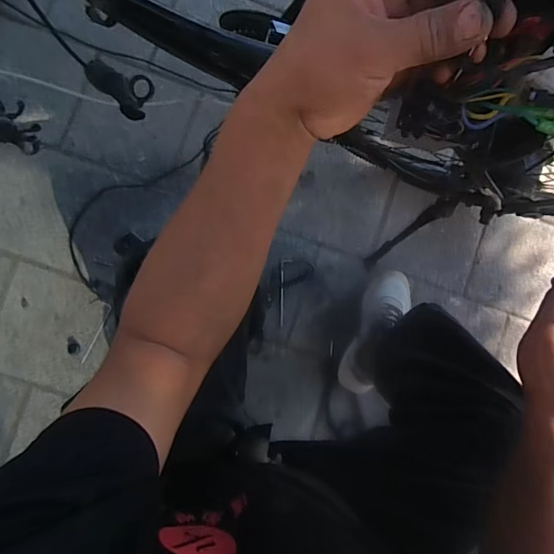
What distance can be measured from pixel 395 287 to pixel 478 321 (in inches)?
9.14

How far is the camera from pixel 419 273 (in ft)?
2.943

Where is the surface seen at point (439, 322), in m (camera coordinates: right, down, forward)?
(0.239, 0.068, 0.601)

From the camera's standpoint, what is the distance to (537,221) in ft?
2.914

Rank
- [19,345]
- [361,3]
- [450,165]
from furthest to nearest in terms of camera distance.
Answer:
[19,345] → [450,165] → [361,3]

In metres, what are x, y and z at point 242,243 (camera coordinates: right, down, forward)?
(-0.025, -0.025, 0.313)

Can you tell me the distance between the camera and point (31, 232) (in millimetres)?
799

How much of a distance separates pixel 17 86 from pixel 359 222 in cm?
71.3

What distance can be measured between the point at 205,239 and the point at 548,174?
0.571 m

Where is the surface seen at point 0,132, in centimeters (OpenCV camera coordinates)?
(-40.3, -21.1, 62.7)

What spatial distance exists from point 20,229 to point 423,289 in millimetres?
812

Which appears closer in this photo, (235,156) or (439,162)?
(235,156)

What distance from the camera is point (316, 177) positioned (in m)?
0.873

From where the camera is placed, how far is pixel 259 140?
0.905 ft

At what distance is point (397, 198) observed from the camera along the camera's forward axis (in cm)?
87.5

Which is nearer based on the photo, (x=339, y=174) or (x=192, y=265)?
(x=192, y=265)

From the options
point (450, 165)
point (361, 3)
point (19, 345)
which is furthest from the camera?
point (19, 345)

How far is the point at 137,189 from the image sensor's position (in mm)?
841

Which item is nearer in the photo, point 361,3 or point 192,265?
point 361,3

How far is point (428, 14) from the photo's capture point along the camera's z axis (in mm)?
220

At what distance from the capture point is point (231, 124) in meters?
0.274

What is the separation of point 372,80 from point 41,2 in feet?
2.873

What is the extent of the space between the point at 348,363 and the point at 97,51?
78.0 cm
